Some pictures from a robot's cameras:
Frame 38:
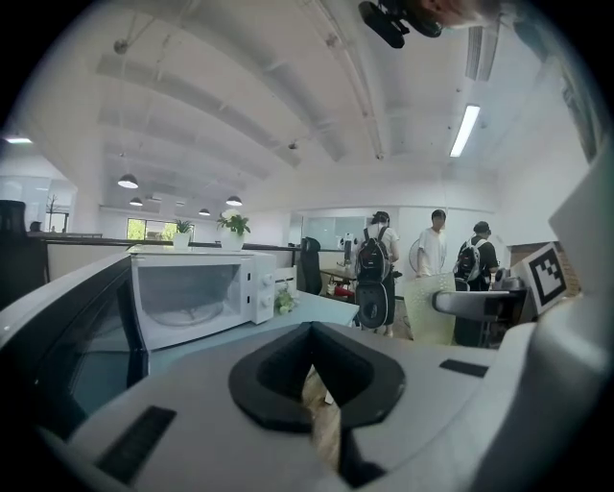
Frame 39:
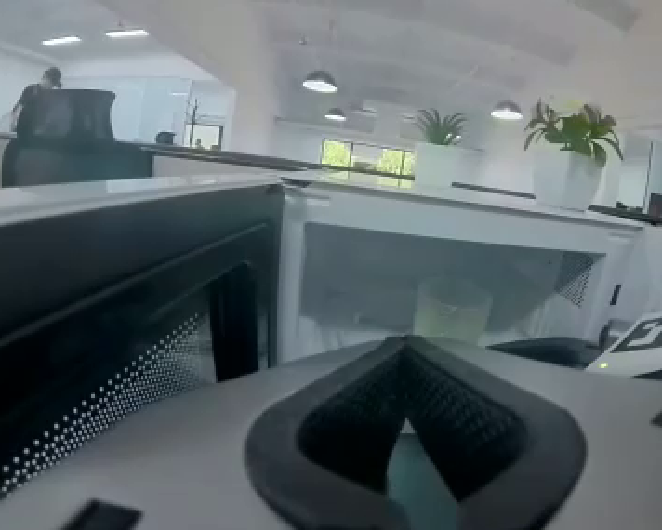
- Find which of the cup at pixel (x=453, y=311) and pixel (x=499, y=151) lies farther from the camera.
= pixel (x=499, y=151)
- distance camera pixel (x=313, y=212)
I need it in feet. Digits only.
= 0.7
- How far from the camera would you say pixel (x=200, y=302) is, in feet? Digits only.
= 0.5
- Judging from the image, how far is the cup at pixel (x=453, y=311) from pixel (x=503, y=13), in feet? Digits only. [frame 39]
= 13.5
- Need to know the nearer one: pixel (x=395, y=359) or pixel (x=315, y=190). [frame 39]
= pixel (x=395, y=359)
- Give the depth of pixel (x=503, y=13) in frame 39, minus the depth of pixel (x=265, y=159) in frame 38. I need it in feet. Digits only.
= -4.8
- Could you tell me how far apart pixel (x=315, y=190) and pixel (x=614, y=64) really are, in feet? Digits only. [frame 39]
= 15.6
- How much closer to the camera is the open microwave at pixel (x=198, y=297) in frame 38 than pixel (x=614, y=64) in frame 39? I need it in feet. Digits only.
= 4.5
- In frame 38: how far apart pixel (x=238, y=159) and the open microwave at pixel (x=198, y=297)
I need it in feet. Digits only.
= 13.8
